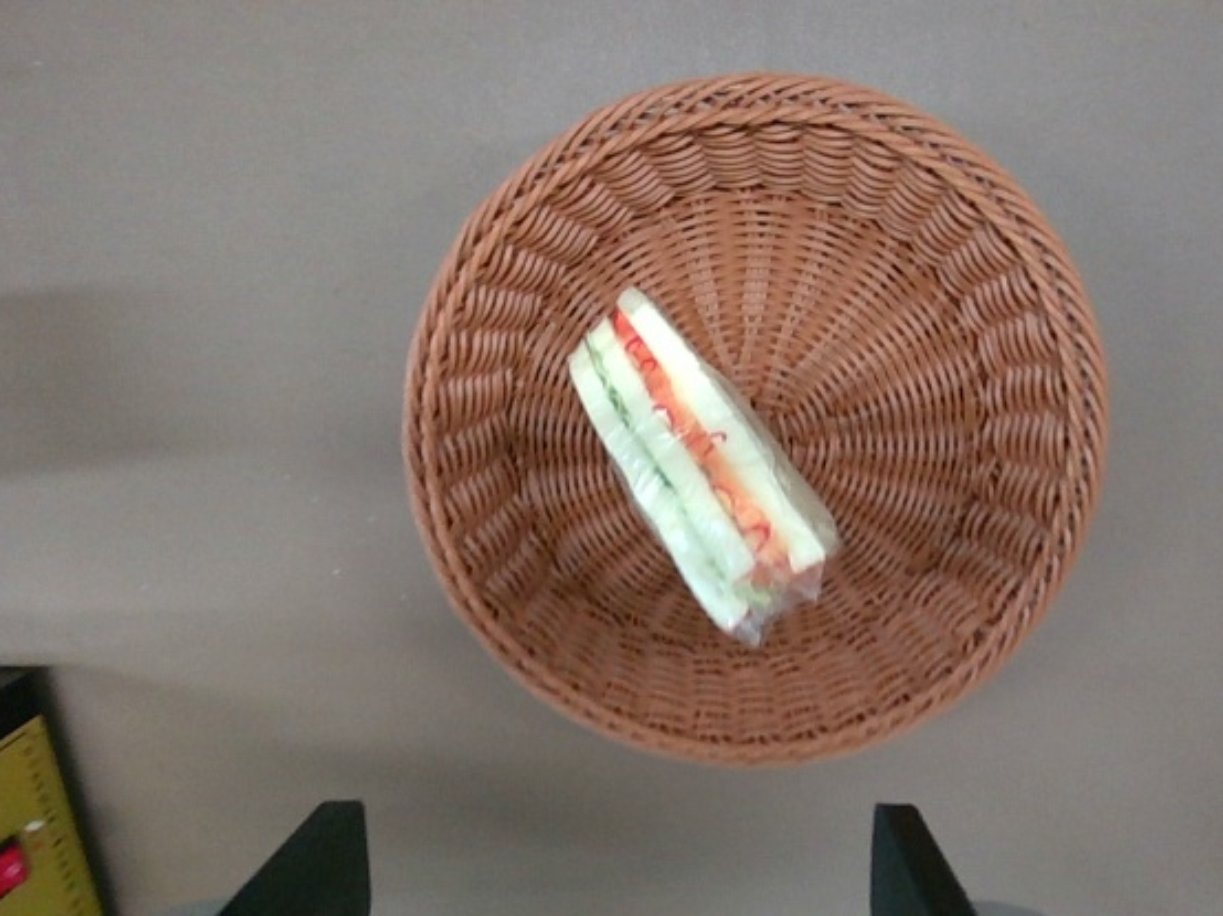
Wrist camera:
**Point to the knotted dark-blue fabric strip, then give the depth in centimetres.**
I can't spot any knotted dark-blue fabric strip.

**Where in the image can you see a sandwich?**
column 696, row 475

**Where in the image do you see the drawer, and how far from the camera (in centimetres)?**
I can't spot any drawer.

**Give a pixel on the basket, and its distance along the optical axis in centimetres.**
column 948, row 265, 36 centimeters

